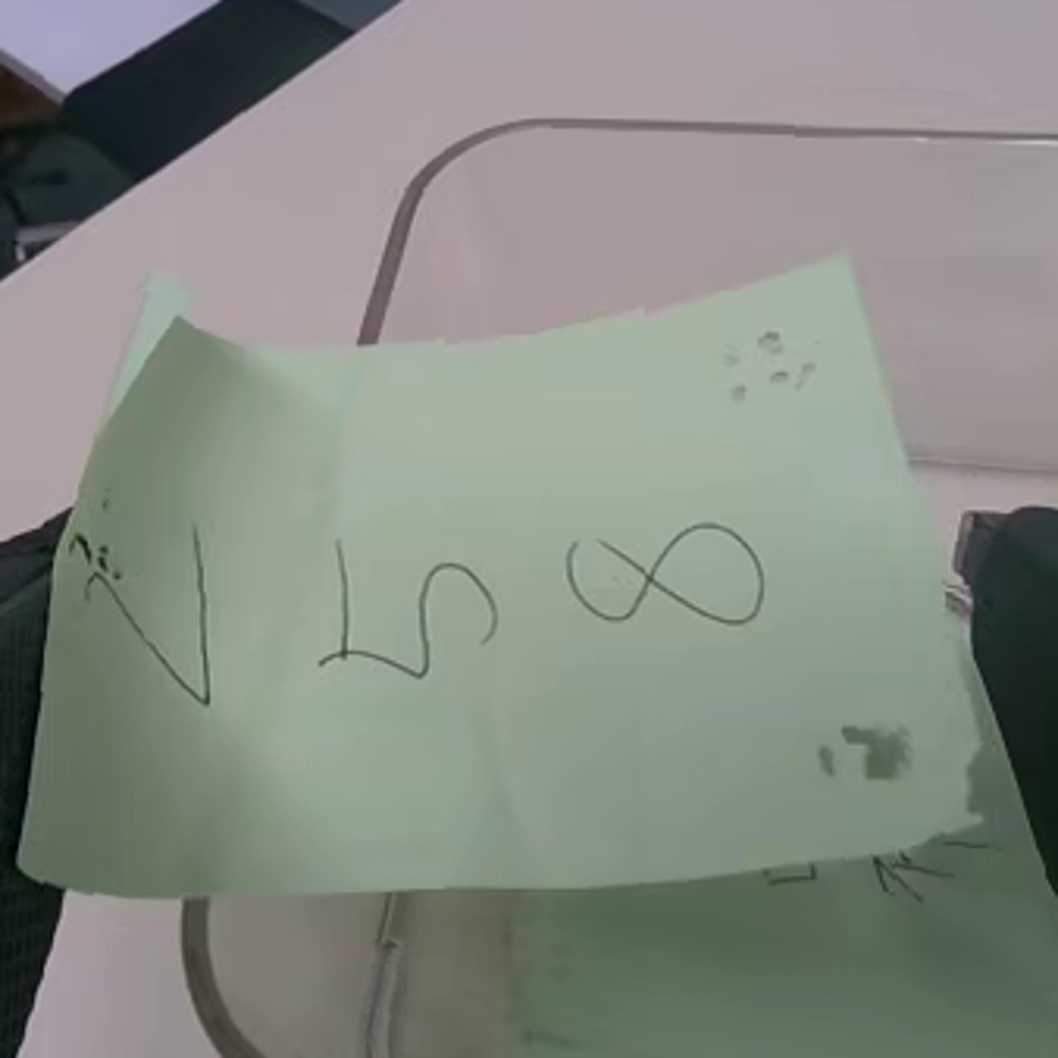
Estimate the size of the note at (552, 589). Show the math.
Actual size: about 6.2 cm
Endpoints: (49, 635), (938, 554)
Size in pixels = sqrt((938 - 49)^2 + (635 - 554)^2) = 893 px
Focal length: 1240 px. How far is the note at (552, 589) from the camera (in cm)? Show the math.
Depth = focal length * actual size / size in pixels = 1240 * 6.2 / 893 = 8.6 cm
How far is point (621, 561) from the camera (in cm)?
9.7
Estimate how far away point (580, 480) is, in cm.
10.3
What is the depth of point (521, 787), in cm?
8.6
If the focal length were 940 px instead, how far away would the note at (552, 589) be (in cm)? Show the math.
Depth = focal length * actual size / size in pixels = 940 * 6.2 / 893 = 6.5 cm
